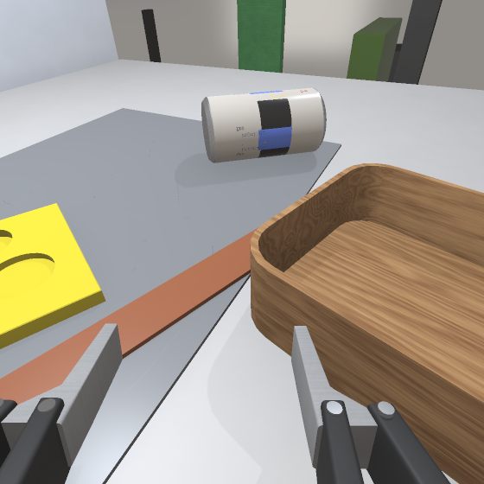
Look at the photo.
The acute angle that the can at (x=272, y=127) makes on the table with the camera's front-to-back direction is 78 degrees.
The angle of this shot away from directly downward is 51 degrees.
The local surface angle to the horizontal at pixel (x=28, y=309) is 0 degrees.
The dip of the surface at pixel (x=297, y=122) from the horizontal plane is 70 degrees.
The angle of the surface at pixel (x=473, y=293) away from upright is 90 degrees.
